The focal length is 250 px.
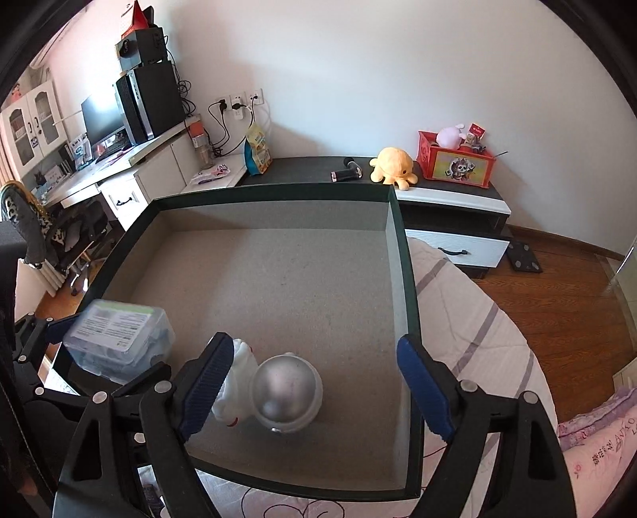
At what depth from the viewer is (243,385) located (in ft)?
0.39

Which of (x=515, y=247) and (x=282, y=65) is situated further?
(x=515, y=247)

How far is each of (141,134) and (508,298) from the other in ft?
6.20

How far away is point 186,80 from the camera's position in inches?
32.67

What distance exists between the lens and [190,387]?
69mm

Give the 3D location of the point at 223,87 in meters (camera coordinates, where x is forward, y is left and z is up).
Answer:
(0.874, 0.435, 0.897)

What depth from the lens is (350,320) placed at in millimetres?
184

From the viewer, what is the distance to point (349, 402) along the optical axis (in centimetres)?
14.3

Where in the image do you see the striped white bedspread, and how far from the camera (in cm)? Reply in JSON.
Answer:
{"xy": [469, 318], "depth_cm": 17.1}

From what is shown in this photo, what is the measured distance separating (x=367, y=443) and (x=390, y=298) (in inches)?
4.46

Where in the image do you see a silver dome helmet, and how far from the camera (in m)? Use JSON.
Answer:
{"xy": [274, 388], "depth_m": 0.112}

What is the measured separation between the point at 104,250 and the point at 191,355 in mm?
1988

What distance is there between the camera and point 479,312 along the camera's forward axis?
0.566 ft

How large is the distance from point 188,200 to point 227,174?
2.788 ft

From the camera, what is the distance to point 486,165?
30.96 inches

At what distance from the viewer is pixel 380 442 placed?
0.400 ft

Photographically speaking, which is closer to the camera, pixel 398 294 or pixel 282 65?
pixel 398 294

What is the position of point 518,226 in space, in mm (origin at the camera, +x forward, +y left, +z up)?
(1168, -1339, 302)

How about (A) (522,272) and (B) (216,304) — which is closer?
(B) (216,304)
